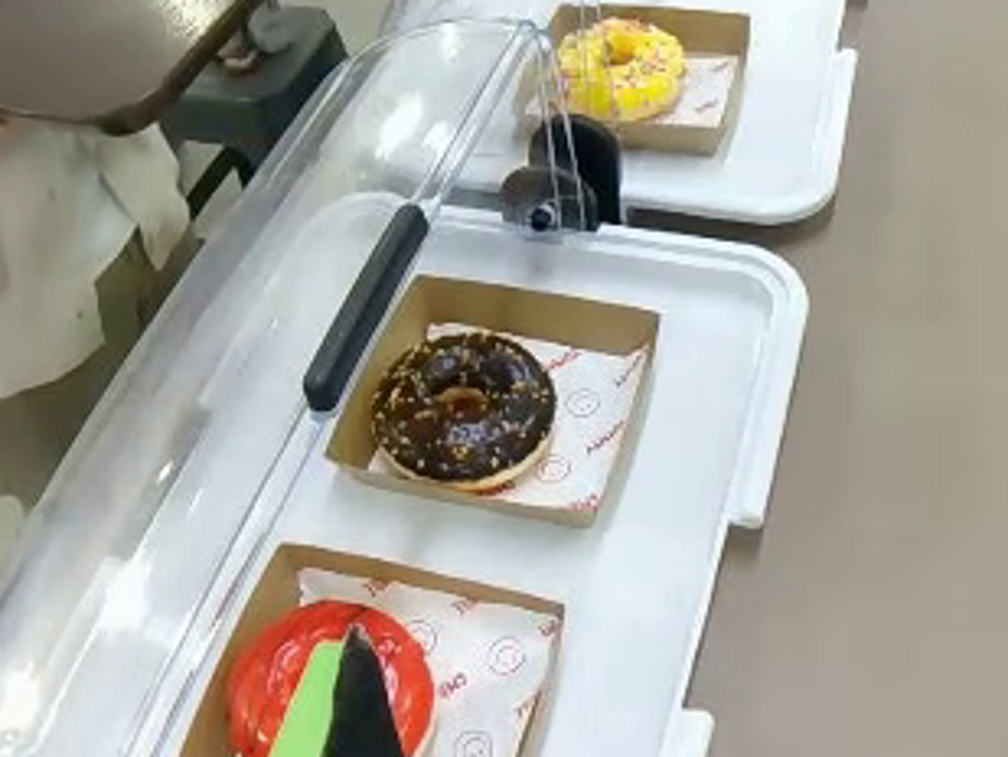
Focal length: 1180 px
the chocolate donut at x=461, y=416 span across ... 9 cm.
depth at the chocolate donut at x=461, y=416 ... 58 cm.
